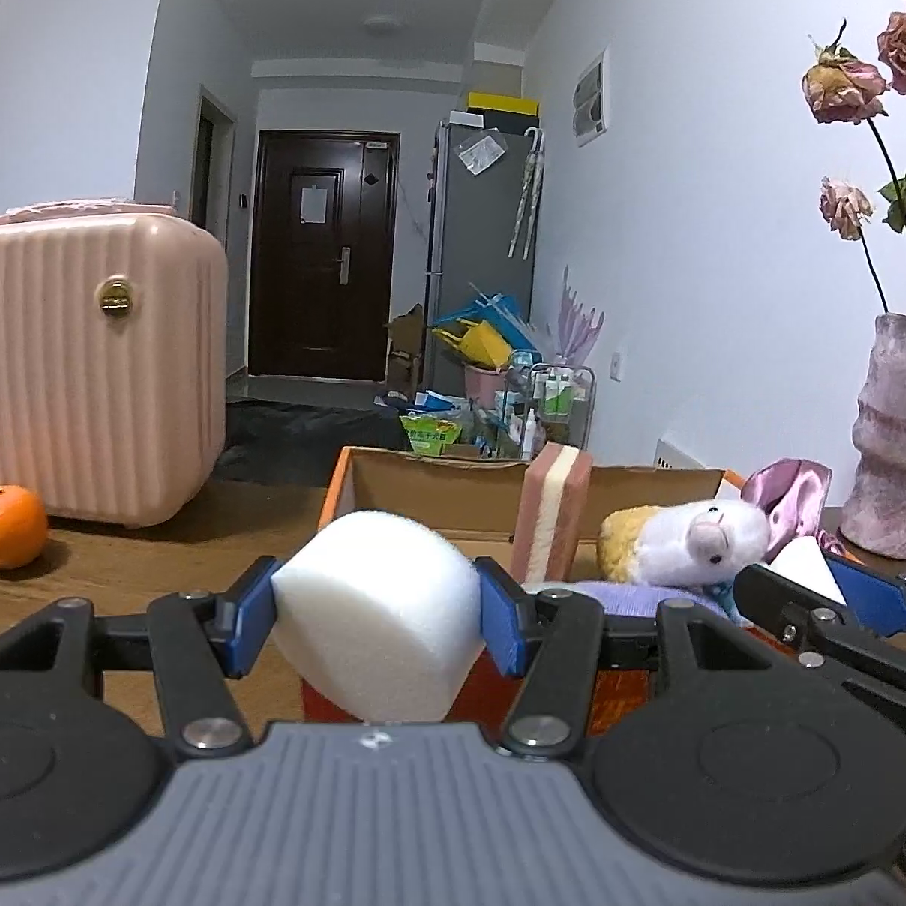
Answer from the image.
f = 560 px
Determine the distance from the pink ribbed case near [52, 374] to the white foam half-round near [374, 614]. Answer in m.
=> 0.348 m.
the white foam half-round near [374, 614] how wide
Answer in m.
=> 0.052 m.
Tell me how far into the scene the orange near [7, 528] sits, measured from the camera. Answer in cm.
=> 31.8 cm.
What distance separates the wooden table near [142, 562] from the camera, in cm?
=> 37.3 cm.
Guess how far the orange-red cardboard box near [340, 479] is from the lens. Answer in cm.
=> 36.0 cm.
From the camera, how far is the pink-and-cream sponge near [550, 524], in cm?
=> 30.6 cm.
